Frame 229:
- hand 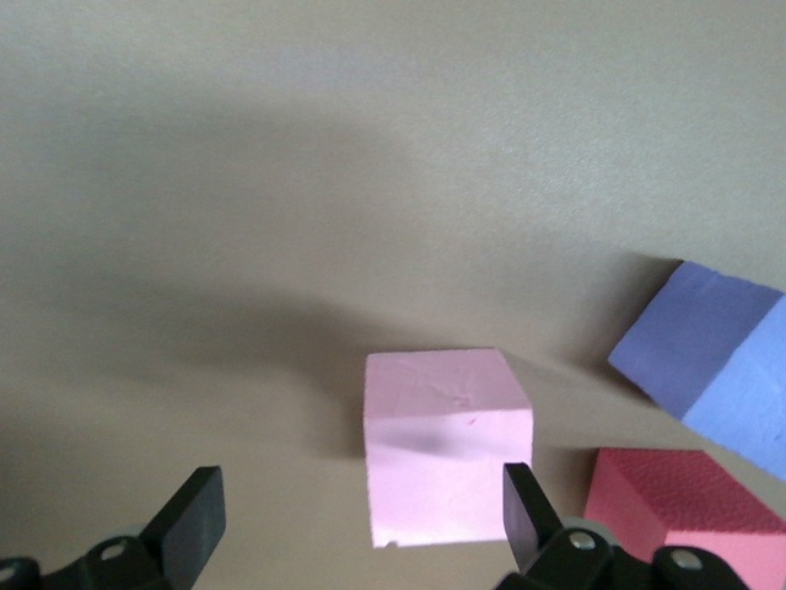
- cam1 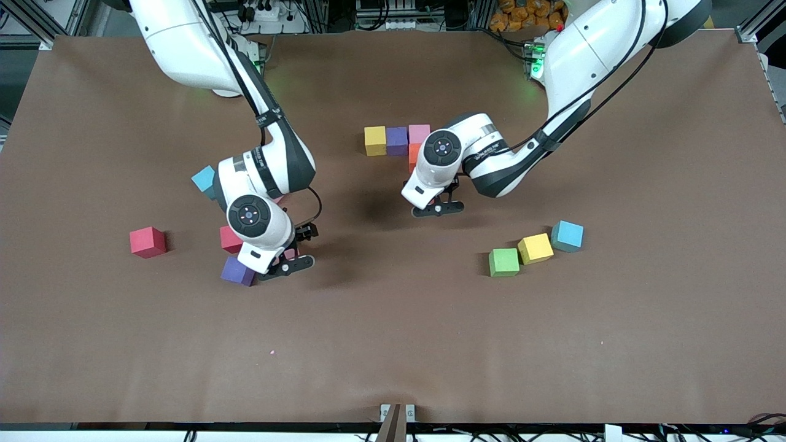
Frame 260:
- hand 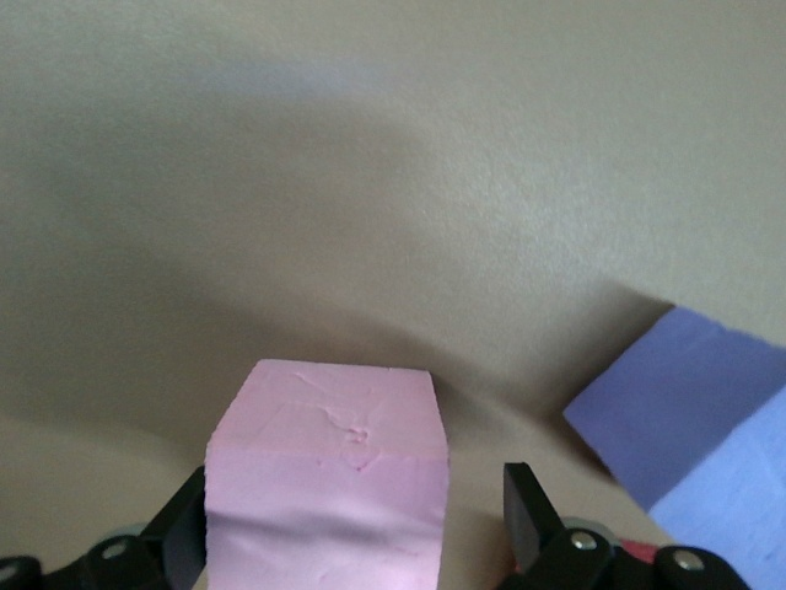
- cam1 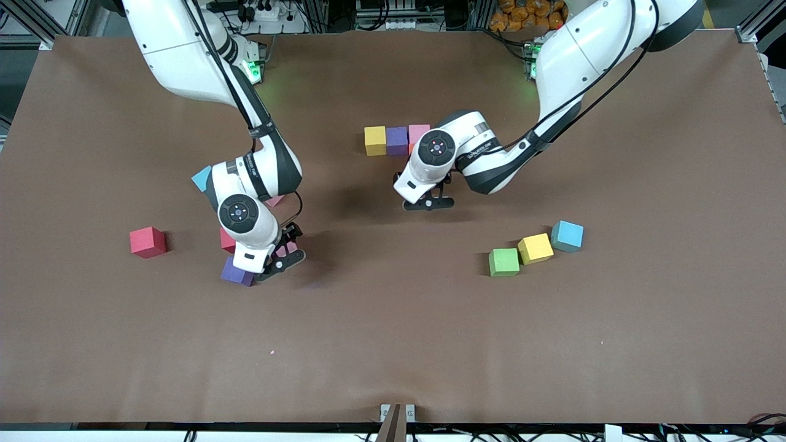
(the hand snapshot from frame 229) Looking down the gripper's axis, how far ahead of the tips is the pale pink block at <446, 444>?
about 14 mm
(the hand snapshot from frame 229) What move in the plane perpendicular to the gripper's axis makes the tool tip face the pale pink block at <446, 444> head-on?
right by 30 mm, up by 3 mm
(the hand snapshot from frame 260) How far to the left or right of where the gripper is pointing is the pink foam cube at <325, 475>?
left by 7 mm
